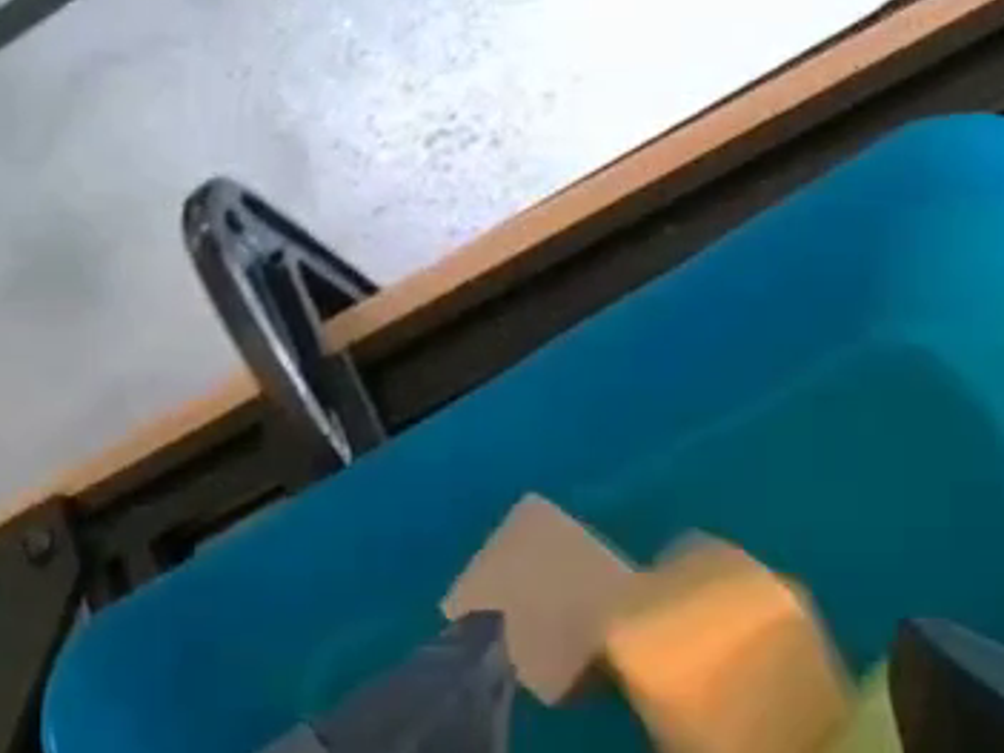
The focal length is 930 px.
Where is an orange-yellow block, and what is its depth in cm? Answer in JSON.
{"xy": [733, 679], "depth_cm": 15.6}
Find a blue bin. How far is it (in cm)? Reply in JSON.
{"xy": [911, 393], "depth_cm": 19.2}
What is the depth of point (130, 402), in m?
1.268
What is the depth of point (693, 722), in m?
0.157
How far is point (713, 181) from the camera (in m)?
0.199
